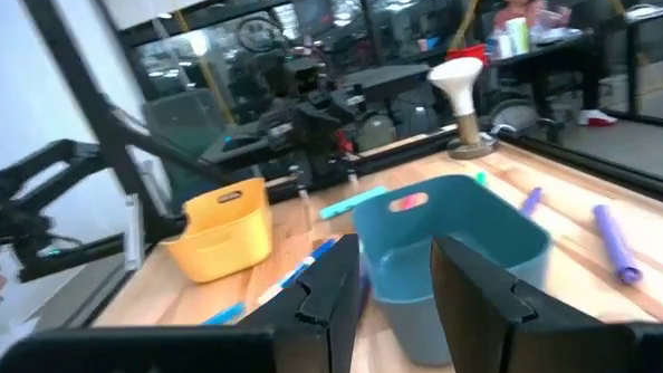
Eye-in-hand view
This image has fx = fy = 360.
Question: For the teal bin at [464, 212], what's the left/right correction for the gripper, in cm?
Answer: 10.5cm right, approximately.

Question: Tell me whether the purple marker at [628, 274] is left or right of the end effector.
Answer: It's right for the purple marker at [628, 274].

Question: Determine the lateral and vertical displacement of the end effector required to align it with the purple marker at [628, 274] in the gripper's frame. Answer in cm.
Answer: Go 21.4cm right and 12.2cm down.

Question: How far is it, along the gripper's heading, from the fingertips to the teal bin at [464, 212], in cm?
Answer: 28.7cm forward.

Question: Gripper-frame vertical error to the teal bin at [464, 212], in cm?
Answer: Move the gripper 12.1cm down.

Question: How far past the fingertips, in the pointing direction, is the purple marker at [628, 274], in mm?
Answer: Around 164mm to go.

